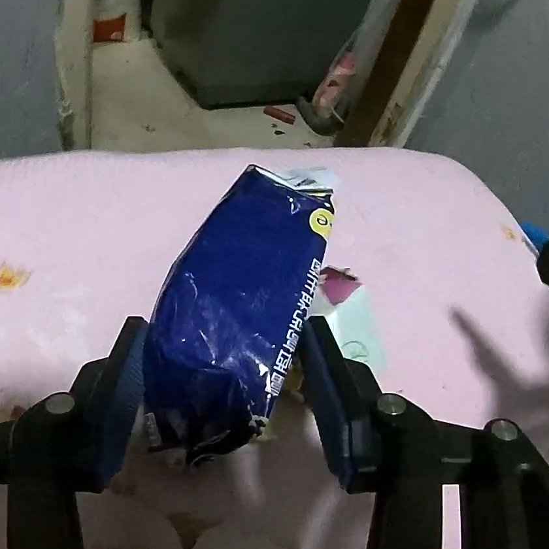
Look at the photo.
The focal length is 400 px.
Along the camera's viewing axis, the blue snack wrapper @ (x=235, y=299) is 11.5 cm out.
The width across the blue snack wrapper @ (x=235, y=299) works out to 4.2 cm.
